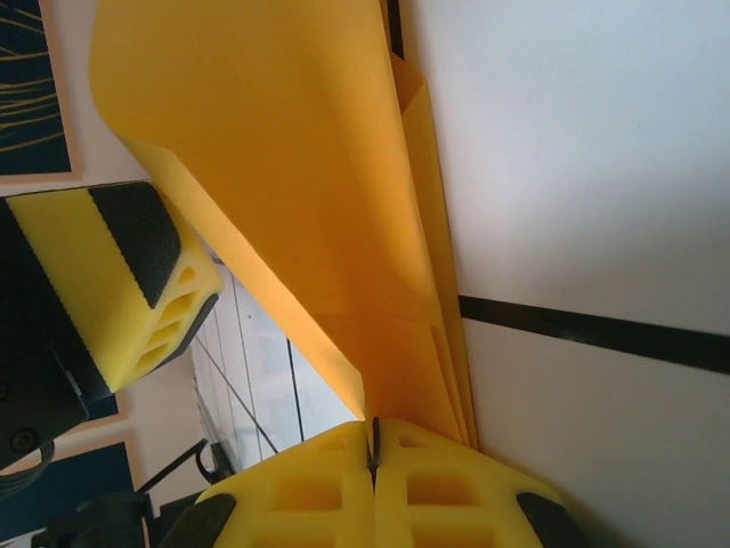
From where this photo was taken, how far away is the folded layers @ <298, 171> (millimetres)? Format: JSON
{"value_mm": 86}

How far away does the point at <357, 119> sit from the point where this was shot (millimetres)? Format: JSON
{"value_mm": 78}

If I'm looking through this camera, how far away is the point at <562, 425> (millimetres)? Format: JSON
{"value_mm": 63}

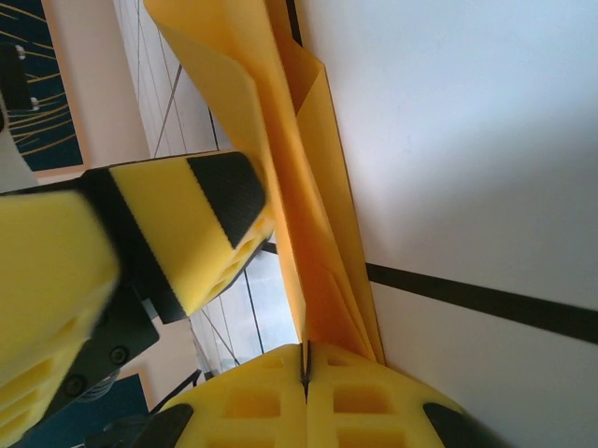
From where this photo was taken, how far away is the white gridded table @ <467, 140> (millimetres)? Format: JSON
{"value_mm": 48}

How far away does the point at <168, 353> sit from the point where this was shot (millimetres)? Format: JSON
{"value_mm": 705}

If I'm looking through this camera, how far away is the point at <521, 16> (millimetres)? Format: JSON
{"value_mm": 39}

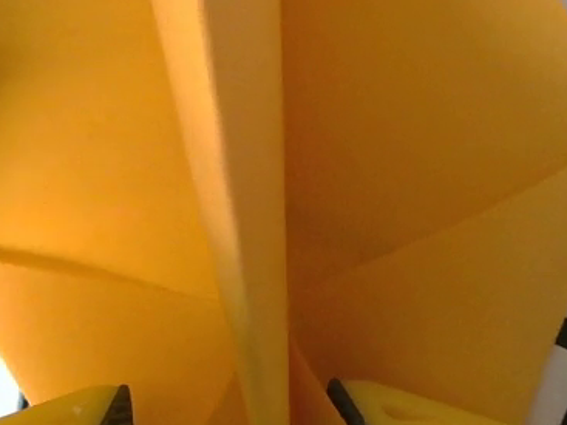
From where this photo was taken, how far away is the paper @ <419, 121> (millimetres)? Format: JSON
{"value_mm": 88}

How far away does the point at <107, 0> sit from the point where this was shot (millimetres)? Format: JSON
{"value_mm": 103}

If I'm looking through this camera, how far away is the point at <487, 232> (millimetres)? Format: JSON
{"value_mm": 86}

